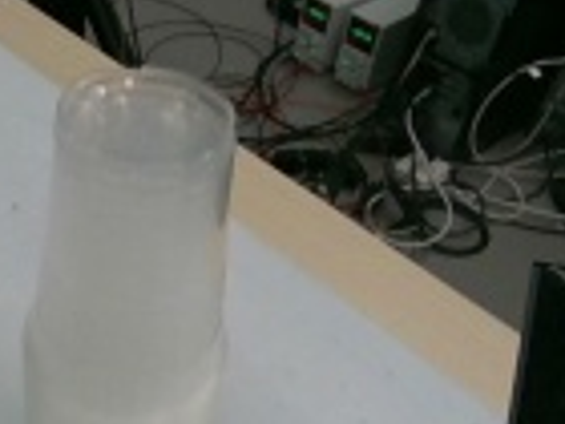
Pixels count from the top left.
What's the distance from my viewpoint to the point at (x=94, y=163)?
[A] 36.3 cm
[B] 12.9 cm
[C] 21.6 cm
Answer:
[C]
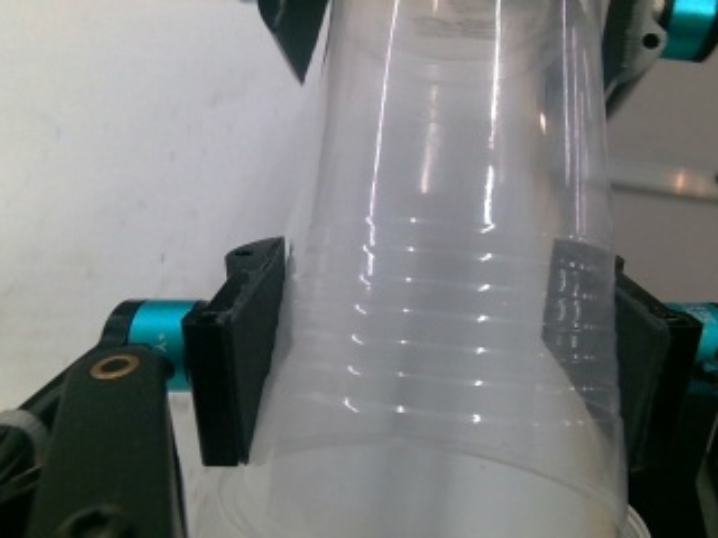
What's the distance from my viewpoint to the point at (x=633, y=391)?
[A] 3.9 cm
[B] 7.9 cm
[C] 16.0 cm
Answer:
[B]
